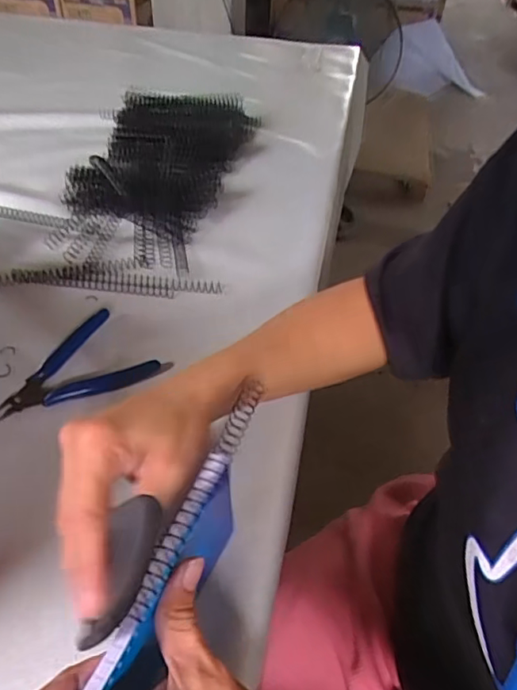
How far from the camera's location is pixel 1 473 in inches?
14.32

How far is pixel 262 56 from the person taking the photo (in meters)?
1.091

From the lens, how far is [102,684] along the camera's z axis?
0.204 metres

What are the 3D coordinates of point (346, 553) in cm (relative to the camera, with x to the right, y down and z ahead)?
(8.0, 18.9, 47.3)

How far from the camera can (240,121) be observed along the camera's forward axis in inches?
30.92

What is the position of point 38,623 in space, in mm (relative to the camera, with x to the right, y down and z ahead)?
(-123, 156, 291)

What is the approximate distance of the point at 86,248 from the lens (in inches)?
21.87

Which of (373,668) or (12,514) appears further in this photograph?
(373,668)

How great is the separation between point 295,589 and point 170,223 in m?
0.396

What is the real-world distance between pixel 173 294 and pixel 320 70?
76.1 centimetres

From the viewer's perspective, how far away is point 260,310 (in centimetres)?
50.3

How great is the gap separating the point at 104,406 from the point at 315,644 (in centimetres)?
26.9

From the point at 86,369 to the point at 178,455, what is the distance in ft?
0.612

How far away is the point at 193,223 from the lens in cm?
59.4

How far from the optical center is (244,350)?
353 millimetres

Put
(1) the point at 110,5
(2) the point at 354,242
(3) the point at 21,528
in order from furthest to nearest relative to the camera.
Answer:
(2) the point at 354,242 → (1) the point at 110,5 → (3) the point at 21,528

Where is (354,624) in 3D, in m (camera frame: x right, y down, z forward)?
(0.081, 0.234, 0.435)

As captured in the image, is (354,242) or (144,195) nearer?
(144,195)

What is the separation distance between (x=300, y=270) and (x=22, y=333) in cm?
27.1

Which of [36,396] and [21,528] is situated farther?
[36,396]

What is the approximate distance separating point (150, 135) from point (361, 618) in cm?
61.6

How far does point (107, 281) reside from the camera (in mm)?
523

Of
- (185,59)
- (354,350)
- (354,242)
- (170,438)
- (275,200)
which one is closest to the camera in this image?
(170,438)
